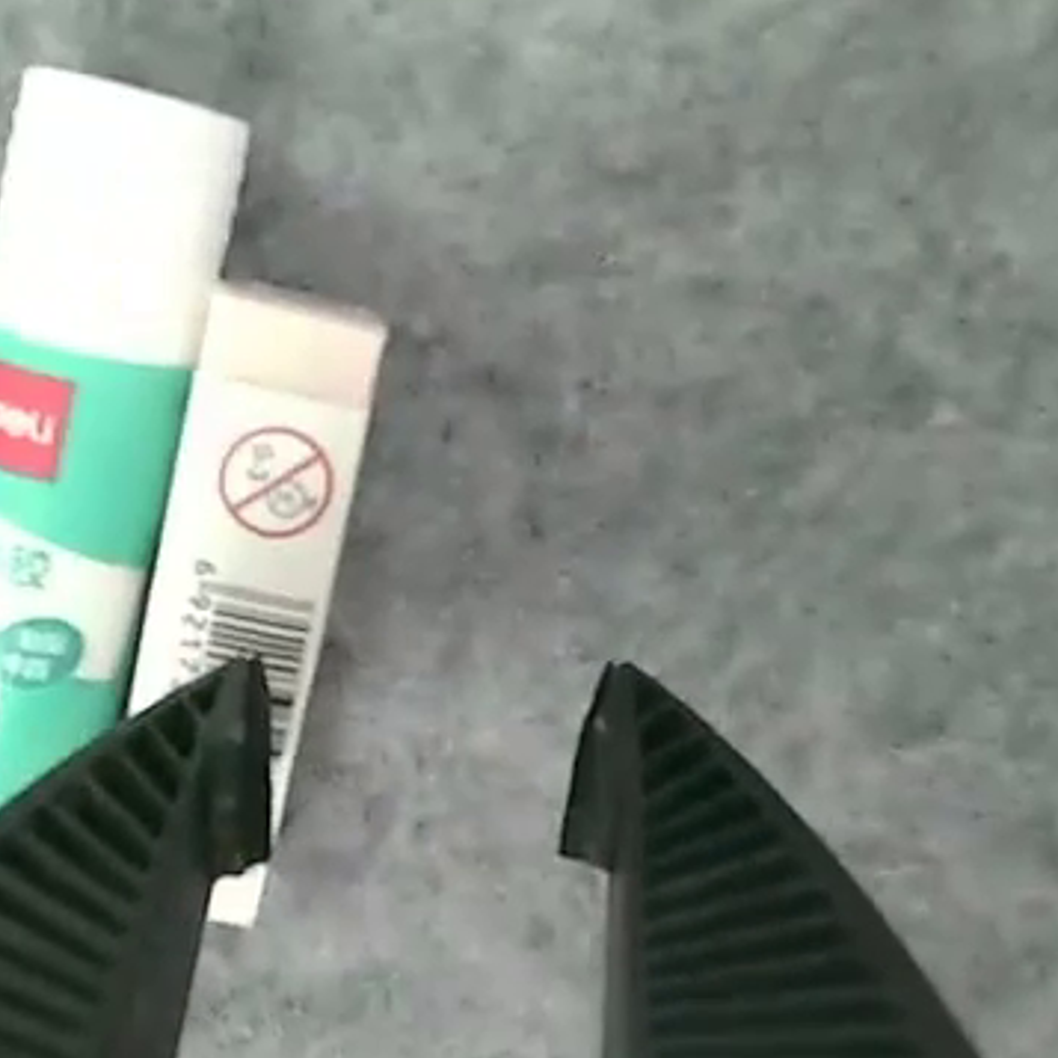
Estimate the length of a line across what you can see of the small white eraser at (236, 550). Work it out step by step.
Physical size ≈ 1.7 cm
Endpoints: (165, 536), (334, 571)
Size in pixels = √((334 - 165)² + (571 - 536)²) = 173 px
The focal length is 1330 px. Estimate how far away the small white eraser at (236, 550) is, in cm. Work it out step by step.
Distance from the camera = focal length · physical size / size in pixels = 1330 · 1.7 / 173 = 13.1 cm
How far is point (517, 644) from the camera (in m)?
0.143
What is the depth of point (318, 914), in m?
0.149
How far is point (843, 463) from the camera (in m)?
0.139
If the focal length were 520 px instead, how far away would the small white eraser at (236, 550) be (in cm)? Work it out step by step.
Distance from the camera = focal length · physical size / size in pixels = 520 · 1.7 / 173 = 5.1 cm
